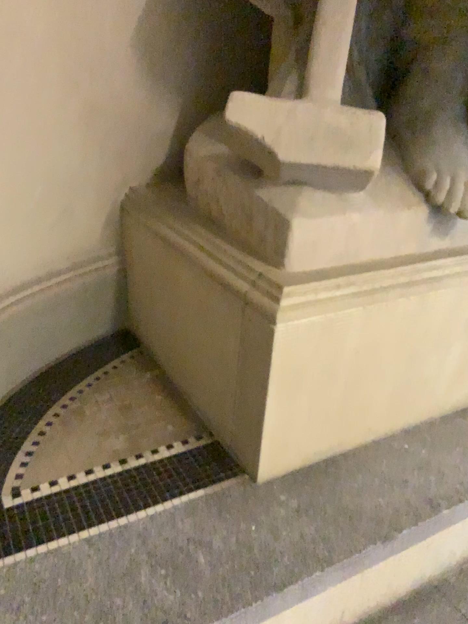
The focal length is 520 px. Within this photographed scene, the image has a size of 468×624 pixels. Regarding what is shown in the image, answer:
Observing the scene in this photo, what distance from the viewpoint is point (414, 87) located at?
1.36m

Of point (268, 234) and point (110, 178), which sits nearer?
point (268, 234)

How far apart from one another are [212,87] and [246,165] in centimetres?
76

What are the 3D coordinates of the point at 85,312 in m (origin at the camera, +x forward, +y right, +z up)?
(1.81, -0.52, -0.01)

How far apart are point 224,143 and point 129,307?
0.72 metres

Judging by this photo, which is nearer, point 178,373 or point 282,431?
point 282,431

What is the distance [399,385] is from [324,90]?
2.58ft

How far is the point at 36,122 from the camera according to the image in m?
1.48

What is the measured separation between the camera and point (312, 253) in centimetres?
120

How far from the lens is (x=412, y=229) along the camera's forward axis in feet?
4.38

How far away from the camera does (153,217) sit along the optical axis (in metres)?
1.63

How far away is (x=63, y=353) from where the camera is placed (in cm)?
176

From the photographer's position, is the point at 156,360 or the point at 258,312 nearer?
the point at 258,312

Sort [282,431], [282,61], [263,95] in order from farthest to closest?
[263,95] → [282,61] → [282,431]

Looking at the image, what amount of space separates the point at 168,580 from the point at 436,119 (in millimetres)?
1233

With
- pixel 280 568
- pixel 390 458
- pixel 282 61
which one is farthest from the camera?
pixel 282 61

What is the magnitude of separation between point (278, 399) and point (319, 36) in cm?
83

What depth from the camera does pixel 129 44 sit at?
5.41 feet

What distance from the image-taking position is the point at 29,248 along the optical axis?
157 cm

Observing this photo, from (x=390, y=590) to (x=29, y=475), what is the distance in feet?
3.43

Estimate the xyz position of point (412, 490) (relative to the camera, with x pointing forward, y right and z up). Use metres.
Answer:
(1.29, 0.44, -0.44)

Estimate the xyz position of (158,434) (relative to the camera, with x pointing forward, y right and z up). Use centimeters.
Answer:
(144, -21, -34)

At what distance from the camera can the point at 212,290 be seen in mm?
1319
